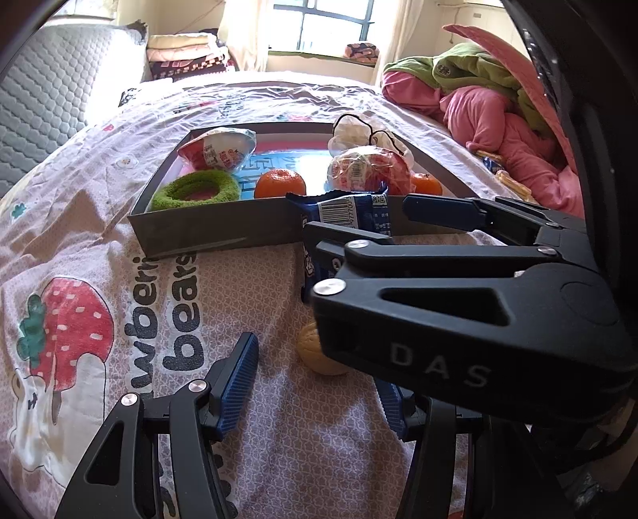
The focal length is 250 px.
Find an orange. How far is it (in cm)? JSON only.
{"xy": [275, 183], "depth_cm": 16.2}
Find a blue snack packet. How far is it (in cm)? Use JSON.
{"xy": [364, 211], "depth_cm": 13.8}
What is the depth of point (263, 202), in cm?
14.6
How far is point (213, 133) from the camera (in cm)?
18.8
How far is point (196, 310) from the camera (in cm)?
12.6
